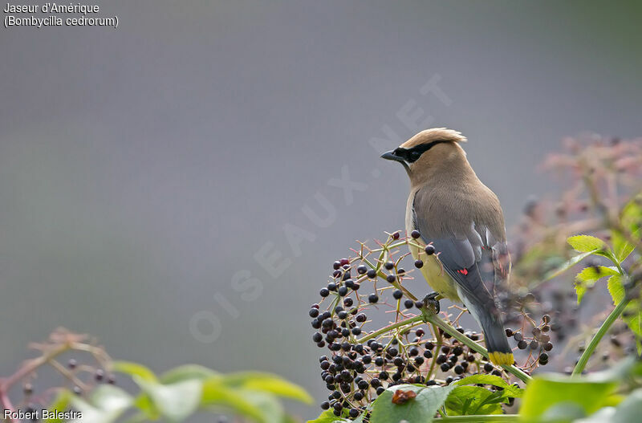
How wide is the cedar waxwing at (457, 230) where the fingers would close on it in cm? Approx. 5.4 centimeters.
